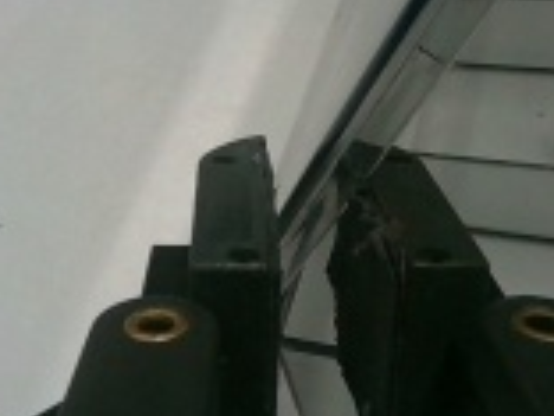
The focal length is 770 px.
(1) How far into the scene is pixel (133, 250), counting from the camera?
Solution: 7.9 inches.
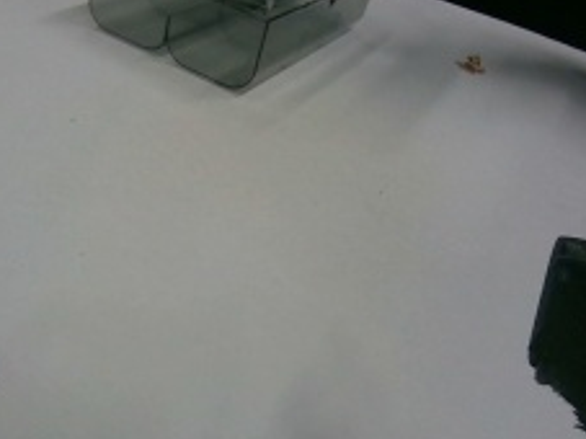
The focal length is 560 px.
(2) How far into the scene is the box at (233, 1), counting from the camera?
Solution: 11.7 inches.
